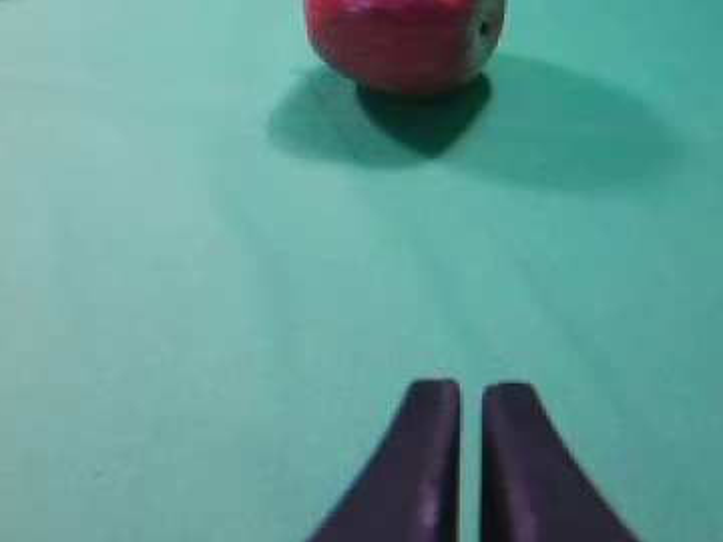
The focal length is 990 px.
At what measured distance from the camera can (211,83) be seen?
42.1cm

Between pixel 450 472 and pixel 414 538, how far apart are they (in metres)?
0.015

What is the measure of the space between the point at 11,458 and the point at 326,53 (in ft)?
0.605

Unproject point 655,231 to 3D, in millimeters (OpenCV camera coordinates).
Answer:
(104, -13, 342)

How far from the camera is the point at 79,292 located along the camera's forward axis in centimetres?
33.4

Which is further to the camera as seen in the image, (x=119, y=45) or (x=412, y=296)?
(x=119, y=45)

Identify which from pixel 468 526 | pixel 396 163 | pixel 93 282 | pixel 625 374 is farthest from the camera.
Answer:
pixel 396 163

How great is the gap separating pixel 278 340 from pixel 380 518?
0.749ft

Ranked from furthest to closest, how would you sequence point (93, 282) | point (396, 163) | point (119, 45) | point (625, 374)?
1. point (119, 45)
2. point (396, 163)
3. point (93, 282)
4. point (625, 374)

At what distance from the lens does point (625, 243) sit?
0.338 m

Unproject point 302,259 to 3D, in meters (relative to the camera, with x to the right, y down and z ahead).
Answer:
(-0.020, -0.004, 0.340)

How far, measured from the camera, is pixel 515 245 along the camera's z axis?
0.340 meters

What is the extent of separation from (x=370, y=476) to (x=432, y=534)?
0.036ft

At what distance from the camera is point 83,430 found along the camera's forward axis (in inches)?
11.61

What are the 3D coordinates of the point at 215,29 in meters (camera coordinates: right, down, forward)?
(-0.066, -0.110, 0.452)

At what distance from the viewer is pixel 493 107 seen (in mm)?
400

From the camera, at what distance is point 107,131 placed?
39.7 cm

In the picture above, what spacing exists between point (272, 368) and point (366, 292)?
4.2 cm

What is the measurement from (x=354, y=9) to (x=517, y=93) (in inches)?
3.32

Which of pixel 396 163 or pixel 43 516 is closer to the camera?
pixel 43 516

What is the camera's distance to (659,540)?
25.9cm

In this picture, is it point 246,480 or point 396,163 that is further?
point 396,163

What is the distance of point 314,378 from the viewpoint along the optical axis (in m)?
0.303
